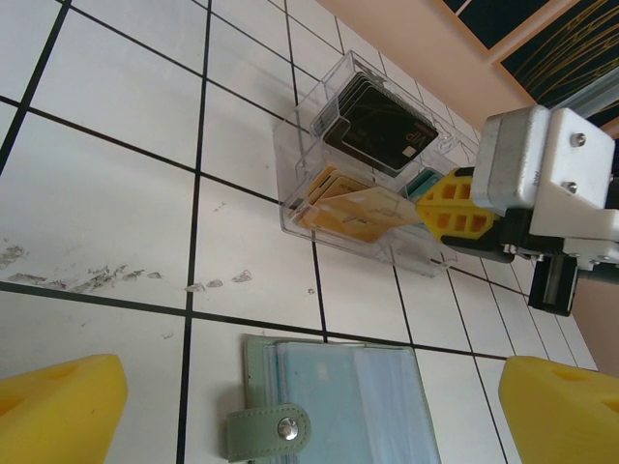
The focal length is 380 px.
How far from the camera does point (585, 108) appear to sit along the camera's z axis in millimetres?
791

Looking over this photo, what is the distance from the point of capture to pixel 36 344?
0.521 feet

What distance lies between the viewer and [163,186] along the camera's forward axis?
237 mm

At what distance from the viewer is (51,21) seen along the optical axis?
0.783 feet

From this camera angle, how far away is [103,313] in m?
0.181

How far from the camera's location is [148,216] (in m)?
0.220

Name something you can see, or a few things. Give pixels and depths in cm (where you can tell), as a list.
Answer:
- teal card (421,184)
- grey-green card holder (329,401): 23.1 cm
- clear tray (290,159)
- gold credit card (363,211): 30.5 cm

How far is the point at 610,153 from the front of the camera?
155 mm

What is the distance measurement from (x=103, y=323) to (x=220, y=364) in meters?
0.063

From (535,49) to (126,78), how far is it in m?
0.742

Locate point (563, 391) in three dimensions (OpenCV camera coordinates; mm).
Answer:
(49, 30, 72)

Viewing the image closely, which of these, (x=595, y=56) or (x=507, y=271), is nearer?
(x=507, y=271)

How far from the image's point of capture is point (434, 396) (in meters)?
0.312

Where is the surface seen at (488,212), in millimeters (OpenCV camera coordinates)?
(103, -13, 217)

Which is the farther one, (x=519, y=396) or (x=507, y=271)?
(x=507, y=271)

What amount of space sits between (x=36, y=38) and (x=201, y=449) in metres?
0.250

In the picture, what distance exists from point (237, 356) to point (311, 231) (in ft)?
0.401

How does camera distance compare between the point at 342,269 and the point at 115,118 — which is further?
the point at 342,269
